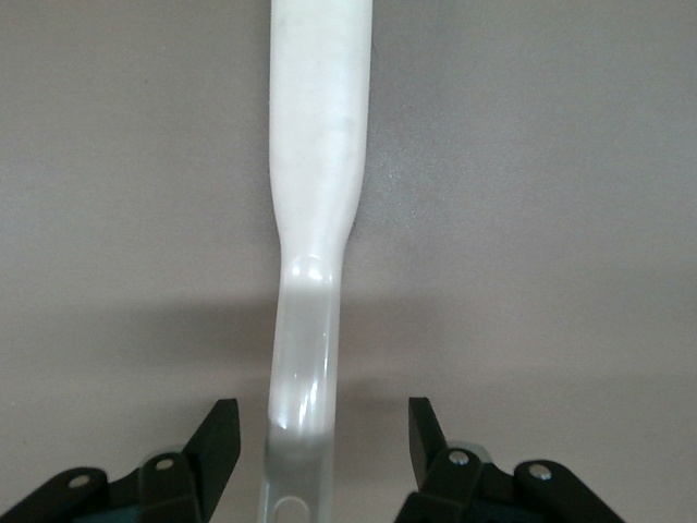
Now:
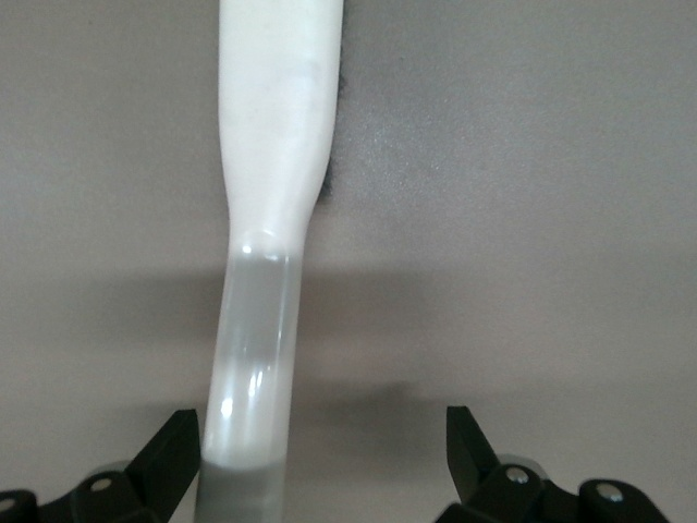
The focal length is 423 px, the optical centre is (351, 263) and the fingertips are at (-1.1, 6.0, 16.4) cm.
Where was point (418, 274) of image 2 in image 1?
[430, 289]
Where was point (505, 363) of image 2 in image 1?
[508, 366]
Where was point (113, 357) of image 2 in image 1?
[161, 370]
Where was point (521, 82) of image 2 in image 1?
[511, 125]
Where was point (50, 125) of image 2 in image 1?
[109, 168]
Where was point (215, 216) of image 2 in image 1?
[252, 243]
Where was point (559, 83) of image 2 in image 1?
[544, 125]
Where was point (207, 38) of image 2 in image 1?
[245, 93]
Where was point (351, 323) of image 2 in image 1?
[372, 333]
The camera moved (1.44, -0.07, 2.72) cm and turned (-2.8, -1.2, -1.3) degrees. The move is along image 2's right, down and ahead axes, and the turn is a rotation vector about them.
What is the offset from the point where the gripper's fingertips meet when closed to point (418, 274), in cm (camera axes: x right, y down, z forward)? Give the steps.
Same point in image 1: (430, 289)
Lens distortion: small
With the camera's turn undone = (430, 289) rotated by (2.8, 1.2, 1.3) degrees = (439, 270)
Parallax in x = 439 − 418 = 21 px
Pixels from centre = 439 − 351 = 88 px
Depth = (focal length × move right − pixels from centre × move ahead) / parallax = (423 × 1.44 − 88 × 2.72) / 21 = (609.12 − 239.36) / 21 = 369.76 / 21 = 17.6 cm
Right of the camera = (x − centre x) × depth / focal length = (418 − 351) × 17.6 / 423 = 2.8 cm
Down from the camera = (y − centre y) × depth / focal length = (274 − 263) × 17.6 / 423 = 0.5 cm
From the fingertips = (right, down, depth) − fingertips = (2.8, 0.5, 17.6) − (-1.1, 6.0, 16.4) = (3.9, -5.5, 1.2) cm
Would closing now pinch that exact spot? no
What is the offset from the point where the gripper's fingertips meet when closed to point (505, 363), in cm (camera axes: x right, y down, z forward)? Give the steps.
Same point in image 1: (508, 366)
Lens distortion: small
With the camera's turn undone = (508, 366) rotated by (2.8, 1.2, 1.3) degrees = (514, 349)
Parallax in y = 349 − 363 = -14 px
Pixels from centre = 349 − 263 = 86 px
Depth = (focal length × move down − pixels from centre × move ahead) / parallax = (423 × (-0.07) − 86 × 2.72) / (-14) = (-29.61 − 233.92) / (-14) = -263.53 / (-14) = 18.8 cm
Right of the camera = (x − centre x) × depth / focal length = (505 − 351) × 18.8 / 423 = 6.8 cm
Down from the camera = (y − centre y) × depth / focal length = (363 − 263) × 18.8 / 423 = 4.4 cm
From the fingertips = (right, down, depth) − fingertips = (6.8, 4.4, 18.8) − (-1.1, 6.0, 16.4) = (7.9, -1.6, 2.4) cm
Would closing now pinch that exact spot? no
